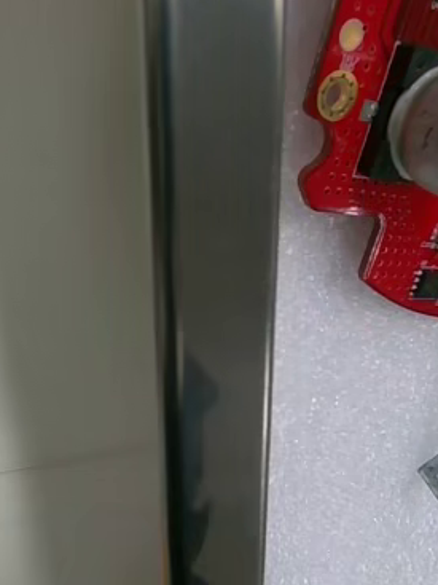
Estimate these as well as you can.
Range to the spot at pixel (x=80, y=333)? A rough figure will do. 5 inches.
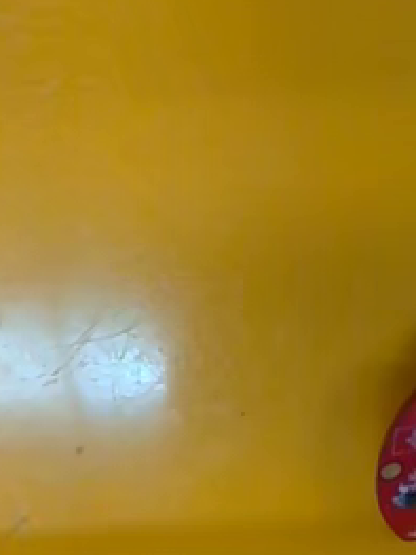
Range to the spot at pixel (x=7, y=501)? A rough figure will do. 10 inches.
